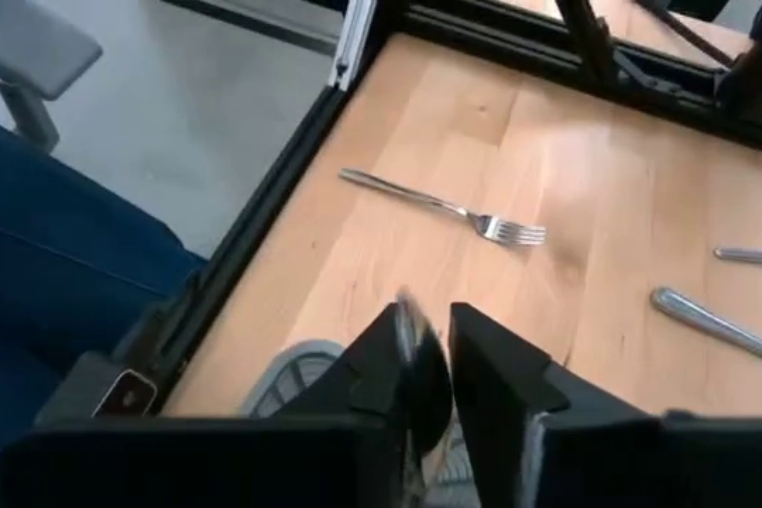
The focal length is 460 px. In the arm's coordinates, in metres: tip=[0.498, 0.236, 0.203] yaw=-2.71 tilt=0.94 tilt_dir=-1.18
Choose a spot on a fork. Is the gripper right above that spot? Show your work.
Fork: at (497, 230)
Where the gripper would land: (382, 466)
Error right in the image ≈ 0.090 m
Error up in the image ≈ 0.173 m
Image right, in the arm's axes = (cos(yaw), sin(yaw)) = (cos(-2.71), sin(-2.71)) = (-0.908, -0.418)
Image up, in the arm's axes = (-sin(yaw), cos(yaw)) = (0.418, -0.908)
Move = error right × image right + error up × image up = 0.090 × (-0.908, -0.418) + 0.173 × (0.418, -0.908) = (-0.009, -0.195) m
New position = tip + move = (0.498, 0.236) + (-0.009, -0.195) = (0.489, 0.041) m
Distance to move = √((-0.009)² + (-0.195)²) = 0.195 m
Lined up (within 0.02 m)? 0.195 ≥ 0.02, so no
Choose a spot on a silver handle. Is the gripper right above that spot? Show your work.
Silver handle: at (673, 304)
Where the gripper would land: (382, 466)
Error right in the image ≈ 0.218 m
Error up in the image ≈ 0.115 m
Image right, in the arm's axes = (cos(yaw), sin(yaw)) = (cos(-2.71), sin(-2.71)) = (-0.908, -0.418)
Image up, in the arm's axes = (-sin(yaw), cos(yaw)) = (0.418, -0.908)
Move = error right × image right + error up × image up = 0.218 × (-0.908, -0.418) + 0.115 × (0.418, -0.908) = (-0.150, -0.196) m
New position = tip + move = (0.498, 0.236) + (-0.150, -0.196) = (0.348, 0.040) m
Distance to move = √((-0.150)² + (-0.196)²) = 0.247 m
Lined up (within 0.02 m)? 0.247 ≥ 0.02, so no
